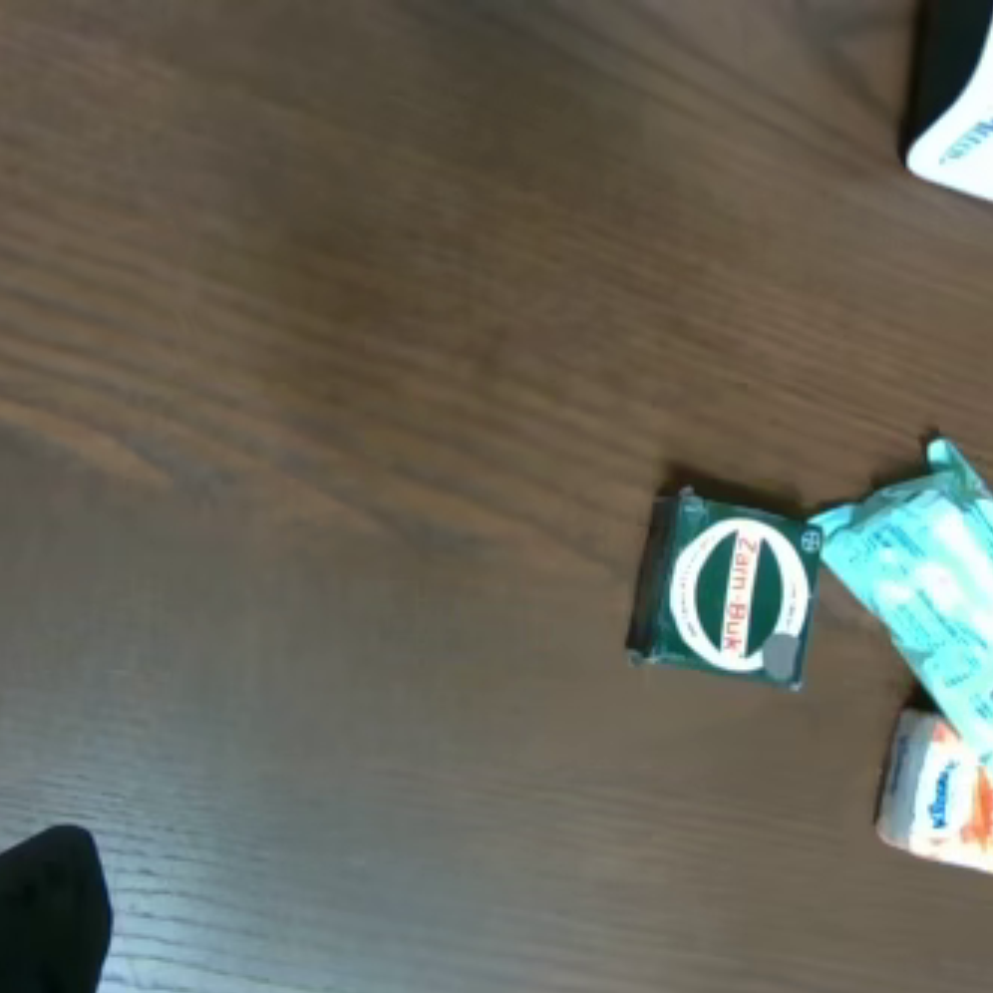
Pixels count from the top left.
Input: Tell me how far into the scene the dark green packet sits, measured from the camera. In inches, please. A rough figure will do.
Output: 14 inches
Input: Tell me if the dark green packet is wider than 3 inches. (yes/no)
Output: no
